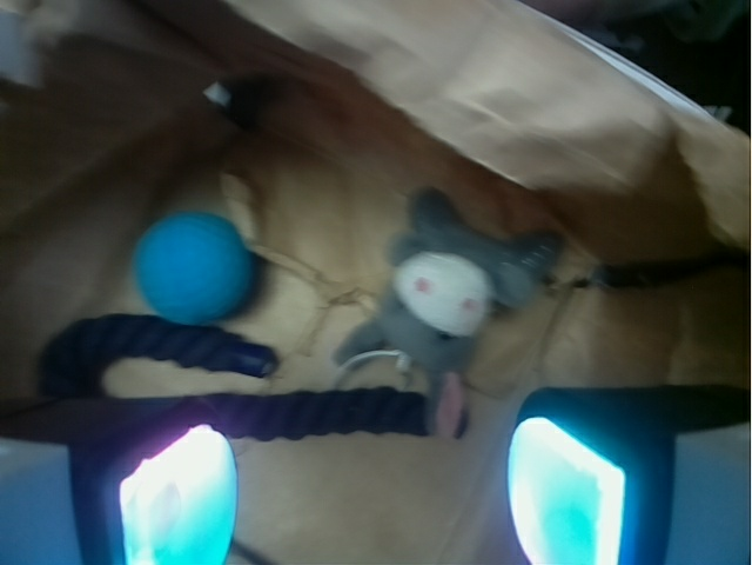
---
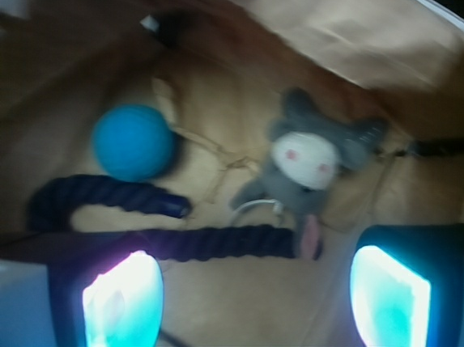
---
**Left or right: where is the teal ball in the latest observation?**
left

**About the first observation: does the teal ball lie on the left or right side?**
left

